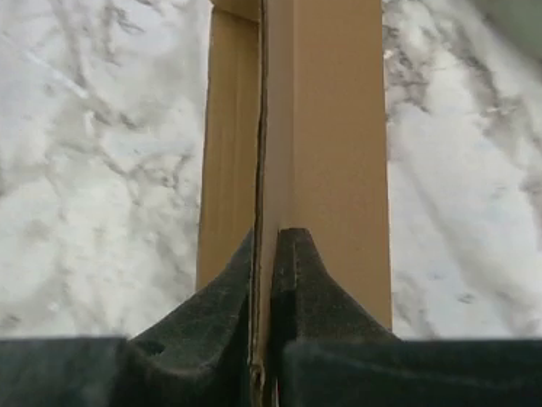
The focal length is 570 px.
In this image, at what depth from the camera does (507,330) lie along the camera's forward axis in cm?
36.3

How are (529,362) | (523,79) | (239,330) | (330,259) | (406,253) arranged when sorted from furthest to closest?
(523,79), (406,253), (330,259), (239,330), (529,362)

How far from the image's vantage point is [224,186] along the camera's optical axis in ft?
0.981

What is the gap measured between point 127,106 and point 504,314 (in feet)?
0.968

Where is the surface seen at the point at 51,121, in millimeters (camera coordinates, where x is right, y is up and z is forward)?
(-156, 59, 412)

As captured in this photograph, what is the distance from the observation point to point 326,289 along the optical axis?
0.100 metres

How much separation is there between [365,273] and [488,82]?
0.253 meters

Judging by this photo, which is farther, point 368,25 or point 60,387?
point 368,25

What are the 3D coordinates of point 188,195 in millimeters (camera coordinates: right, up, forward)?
(-56, 6, 394)

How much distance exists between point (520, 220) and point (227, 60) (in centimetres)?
22.6

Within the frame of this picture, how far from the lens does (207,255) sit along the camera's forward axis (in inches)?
11.52

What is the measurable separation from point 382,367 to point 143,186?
376 millimetres

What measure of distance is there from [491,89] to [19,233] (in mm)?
346

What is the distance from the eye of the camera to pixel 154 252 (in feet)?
1.261

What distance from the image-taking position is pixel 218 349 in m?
0.073

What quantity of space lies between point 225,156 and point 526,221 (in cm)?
21.7

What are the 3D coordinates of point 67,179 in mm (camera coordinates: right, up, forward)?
(-139, 17, 400)

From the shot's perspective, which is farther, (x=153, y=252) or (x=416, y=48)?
(x=416, y=48)

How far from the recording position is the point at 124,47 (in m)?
0.427

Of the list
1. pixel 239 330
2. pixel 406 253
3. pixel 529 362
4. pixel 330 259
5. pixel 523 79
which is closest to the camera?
pixel 529 362

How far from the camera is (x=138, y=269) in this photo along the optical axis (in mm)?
382

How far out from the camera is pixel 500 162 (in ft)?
1.291

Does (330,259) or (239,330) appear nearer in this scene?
(239,330)
